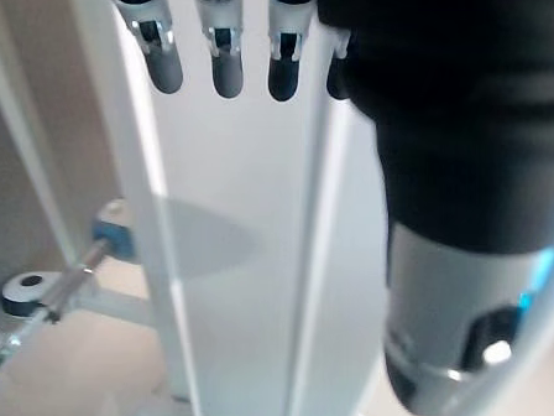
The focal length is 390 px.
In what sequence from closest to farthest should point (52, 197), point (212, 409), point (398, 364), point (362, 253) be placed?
point (398, 364)
point (362, 253)
point (212, 409)
point (52, 197)

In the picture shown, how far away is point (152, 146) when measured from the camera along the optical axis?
270mm

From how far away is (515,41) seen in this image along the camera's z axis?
4.8 cm

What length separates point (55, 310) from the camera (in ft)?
1.199

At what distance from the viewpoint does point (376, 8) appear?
55 millimetres

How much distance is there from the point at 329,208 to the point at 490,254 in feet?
0.626

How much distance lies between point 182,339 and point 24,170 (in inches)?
20.28

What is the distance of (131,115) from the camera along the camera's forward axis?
256 mm

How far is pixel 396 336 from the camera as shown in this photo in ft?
0.293

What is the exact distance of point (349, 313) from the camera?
11.99 inches

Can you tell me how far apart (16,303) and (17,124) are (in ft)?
1.040

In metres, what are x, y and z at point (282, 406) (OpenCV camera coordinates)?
(0.006, 0.216, 0.414)

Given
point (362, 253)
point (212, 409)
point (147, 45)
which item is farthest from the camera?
point (212, 409)

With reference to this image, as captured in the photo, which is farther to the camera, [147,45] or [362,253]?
[362,253]

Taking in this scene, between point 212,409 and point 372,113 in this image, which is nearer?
point 372,113

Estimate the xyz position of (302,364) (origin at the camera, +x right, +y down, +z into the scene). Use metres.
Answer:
(0.024, 0.147, 0.357)

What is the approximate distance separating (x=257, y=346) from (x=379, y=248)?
170mm

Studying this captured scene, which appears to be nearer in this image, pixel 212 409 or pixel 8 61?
pixel 212 409

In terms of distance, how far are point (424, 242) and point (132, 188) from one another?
0.884ft

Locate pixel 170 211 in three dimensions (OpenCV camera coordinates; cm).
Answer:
(-8.3, 0.3, 30.0)

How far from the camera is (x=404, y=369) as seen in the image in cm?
9.2

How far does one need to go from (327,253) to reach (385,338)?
182mm

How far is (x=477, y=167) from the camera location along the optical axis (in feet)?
0.189
